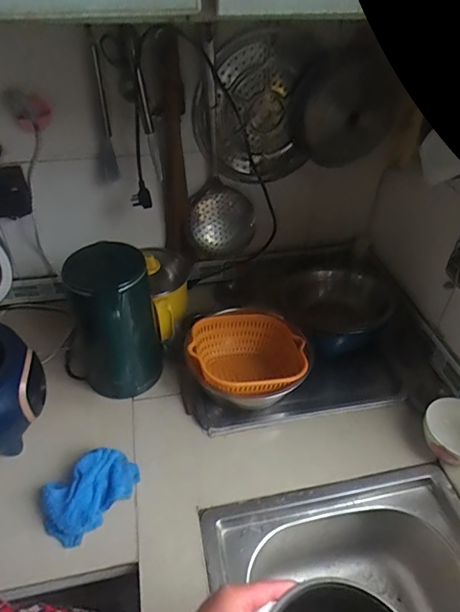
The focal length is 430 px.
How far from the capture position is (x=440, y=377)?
2.710ft

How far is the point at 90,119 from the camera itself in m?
0.75

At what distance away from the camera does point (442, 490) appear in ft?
2.21

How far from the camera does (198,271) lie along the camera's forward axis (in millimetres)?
980

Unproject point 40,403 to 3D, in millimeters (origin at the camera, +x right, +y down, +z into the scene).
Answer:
(-311, 160, 712)

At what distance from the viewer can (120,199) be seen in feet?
2.71

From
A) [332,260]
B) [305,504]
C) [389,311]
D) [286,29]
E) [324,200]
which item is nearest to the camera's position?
[305,504]

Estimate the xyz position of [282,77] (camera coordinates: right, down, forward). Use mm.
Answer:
(95, -413, 782)

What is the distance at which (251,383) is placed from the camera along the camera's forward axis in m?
0.70

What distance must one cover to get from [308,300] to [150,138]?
1.493ft

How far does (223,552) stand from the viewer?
61.1 centimetres

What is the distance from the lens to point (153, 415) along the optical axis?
0.75 metres

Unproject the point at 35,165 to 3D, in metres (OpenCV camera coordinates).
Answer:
(-0.344, -0.248, 0.764)

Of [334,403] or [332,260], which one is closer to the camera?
[334,403]

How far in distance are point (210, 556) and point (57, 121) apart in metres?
0.71

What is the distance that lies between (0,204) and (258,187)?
476mm

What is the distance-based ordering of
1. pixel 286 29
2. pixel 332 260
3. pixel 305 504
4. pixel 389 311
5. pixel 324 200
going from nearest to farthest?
1. pixel 305 504
2. pixel 286 29
3. pixel 389 311
4. pixel 324 200
5. pixel 332 260

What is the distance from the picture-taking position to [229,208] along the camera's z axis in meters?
0.88

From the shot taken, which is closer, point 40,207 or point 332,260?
point 40,207

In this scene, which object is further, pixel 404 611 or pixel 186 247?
pixel 186 247

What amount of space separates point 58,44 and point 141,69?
0.16 meters

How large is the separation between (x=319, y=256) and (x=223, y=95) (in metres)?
0.44

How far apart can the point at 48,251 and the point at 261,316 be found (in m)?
0.44
